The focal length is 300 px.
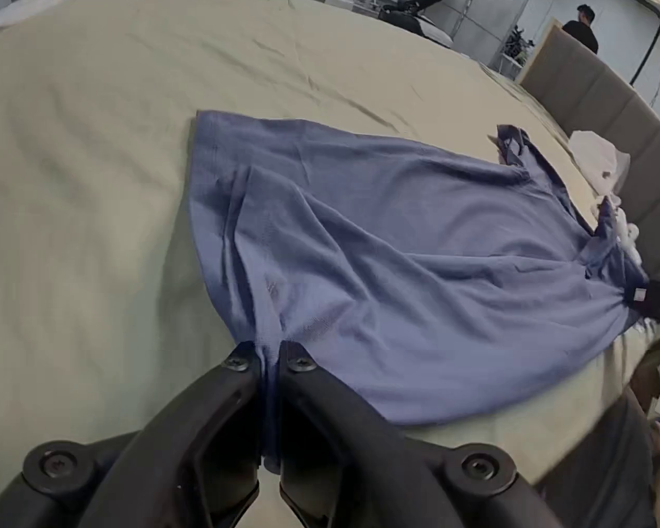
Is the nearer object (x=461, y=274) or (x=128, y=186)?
(x=128, y=186)

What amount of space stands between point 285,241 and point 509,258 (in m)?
0.222

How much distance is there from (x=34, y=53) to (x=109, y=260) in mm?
432

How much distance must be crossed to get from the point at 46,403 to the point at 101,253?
0.103 meters

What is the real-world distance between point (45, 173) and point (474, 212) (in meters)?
0.407

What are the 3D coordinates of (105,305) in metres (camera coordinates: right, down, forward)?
(-0.130, 0.030, 0.140)

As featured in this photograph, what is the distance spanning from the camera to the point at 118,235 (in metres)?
0.161

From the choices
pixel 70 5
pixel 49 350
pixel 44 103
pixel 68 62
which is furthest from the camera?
pixel 70 5

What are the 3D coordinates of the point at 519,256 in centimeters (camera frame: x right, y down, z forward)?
(19.8, 0.0, 27.4)

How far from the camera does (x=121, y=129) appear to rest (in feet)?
0.654

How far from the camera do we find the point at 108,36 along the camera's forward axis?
0.266 m

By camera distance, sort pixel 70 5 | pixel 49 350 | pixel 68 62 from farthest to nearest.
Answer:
1. pixel 70 5
2. pixel 68 62
3. pixel 49 350

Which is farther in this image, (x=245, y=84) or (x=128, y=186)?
(x=245, y=84)

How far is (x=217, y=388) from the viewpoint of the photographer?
7.6cm

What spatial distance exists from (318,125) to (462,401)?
0.264 m

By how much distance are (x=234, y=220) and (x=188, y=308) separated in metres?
0.063

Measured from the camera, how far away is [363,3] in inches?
109.53

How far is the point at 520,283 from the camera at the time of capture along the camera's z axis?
260 mm

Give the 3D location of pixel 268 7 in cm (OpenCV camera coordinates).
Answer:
(-11.5, -58.8, 49.6)

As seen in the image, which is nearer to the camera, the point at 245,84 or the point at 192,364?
the point at 192,364

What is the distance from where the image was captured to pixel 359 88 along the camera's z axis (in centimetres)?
37.6

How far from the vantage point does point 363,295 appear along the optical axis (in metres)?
0.193

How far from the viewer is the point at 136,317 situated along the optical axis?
0.475ft
